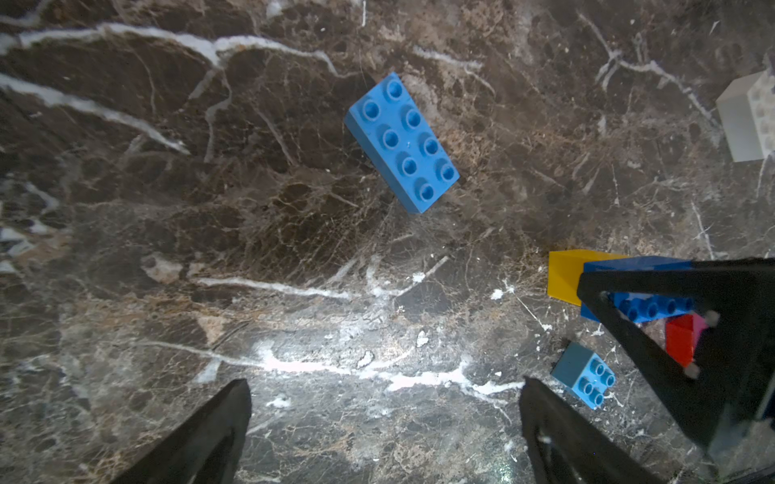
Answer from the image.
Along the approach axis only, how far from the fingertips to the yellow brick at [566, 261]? 4.1 inches
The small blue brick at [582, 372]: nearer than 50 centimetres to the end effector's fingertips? Yes
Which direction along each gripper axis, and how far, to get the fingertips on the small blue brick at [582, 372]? Right 5.9 inches; down 3.3 inches; forward 3.0 inches
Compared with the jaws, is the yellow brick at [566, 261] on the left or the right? Right
